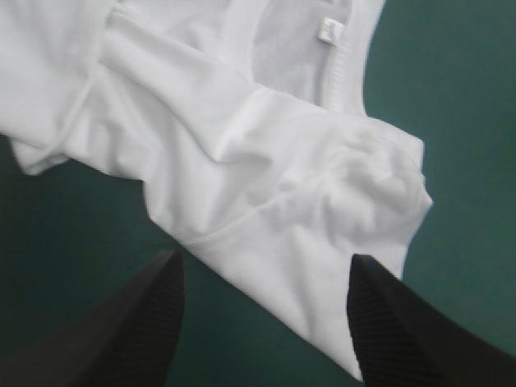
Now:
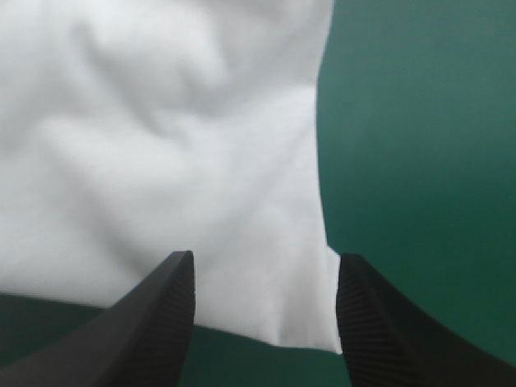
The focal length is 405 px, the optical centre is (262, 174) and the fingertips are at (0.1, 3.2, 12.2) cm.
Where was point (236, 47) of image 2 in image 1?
[382, 219]
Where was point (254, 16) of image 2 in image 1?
[392, 210]
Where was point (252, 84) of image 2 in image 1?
[382, 236]
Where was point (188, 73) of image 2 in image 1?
[358, 224]
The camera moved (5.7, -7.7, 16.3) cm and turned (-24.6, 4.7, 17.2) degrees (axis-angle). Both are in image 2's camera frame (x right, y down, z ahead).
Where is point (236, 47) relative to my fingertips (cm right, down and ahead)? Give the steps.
Same point in image 1: (382, 219)
Lens distortion: small
Without the rotation = (382, 219) rotated by (24.6, -4.7, -17.2) degrees = (334, 9)
Parallax in x = 334 - 236 = 98 px
Pixels from centre = 334 - 262 = 72 px
Depth = (focal length * move right - pixels from centre * move ahead) / parallax = (405 * 5.7 - 72 * 16.3) / 98 = (2308.5 - 1173.6) / 98 = 1134.9 / 98 = 11.6 cm
Right of the camera = (x - centre x) * depth / focal length = (236 - 262) * 11.6 / 405 = -0.7 cm
Down from the camera = (y - centre y) * depth / focal length = (47 - 174) * 11.6 / 405 = -3.6 cm
From the fingertips = (right, down, depth) - fingertips = (-0.7, -3.6, 11.6) - (0.1, 3.2, 12.2) = (-0.8, -6.8, -0.6) cm
Between the fingers? no
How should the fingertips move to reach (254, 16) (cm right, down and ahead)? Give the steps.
Same point in image 1: (392, 210)
Lens distortion: small
Without the rotation = (392, 210) rotated by (24.6, -4.7, -17.2) degrees = (342, -4)
Parallax in x = 342 - 254 = 88 px
Pixels from centre = 342 - 262 = 80 px
Depth = (focal length * move right - pixels from centre * move ahead) / parallax = (405 * 5.7 - 80 * 16.3) / 88 = (2308.5 - 1304) / 88 = 1004.5 / 88 = 11.4 cm
Right of the camera = (x - centre x) * depth / focal length = (254 - 262) * 11.4 / 405 = -0.2 cm
Down from the camera = (y - centre y) * depth / focal length = (16 - 174) * 11.4 / 405 = -4.4 cm
From the fingertips = (right, down, depth) - fingertips = (-0.2, -4.4, 11.4) - (0.1, 3.2, 12.2) = (-0.3, -7.6, -0.8) cm
Between the fingers? no
